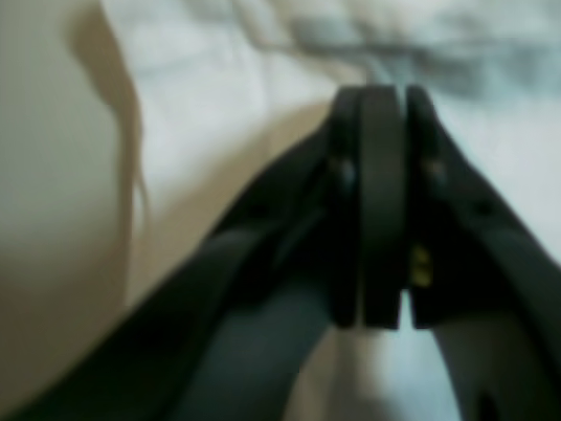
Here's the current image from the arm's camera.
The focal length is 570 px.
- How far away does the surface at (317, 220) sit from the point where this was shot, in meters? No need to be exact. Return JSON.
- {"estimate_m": 0.09}
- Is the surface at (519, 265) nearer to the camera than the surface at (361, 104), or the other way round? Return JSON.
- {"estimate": "surface at (519, 265)"}
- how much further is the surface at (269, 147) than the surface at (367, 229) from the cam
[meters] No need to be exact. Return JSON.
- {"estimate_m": 0.05}
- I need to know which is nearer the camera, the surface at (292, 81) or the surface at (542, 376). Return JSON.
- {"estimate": "surface at (542, 376)"}
